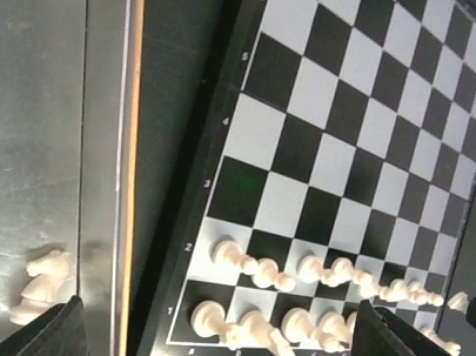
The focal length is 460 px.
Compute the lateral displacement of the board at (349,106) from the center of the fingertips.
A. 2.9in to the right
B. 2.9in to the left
A. 2.9in to the right
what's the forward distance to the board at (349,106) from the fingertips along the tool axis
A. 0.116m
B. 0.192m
B. 0.192m
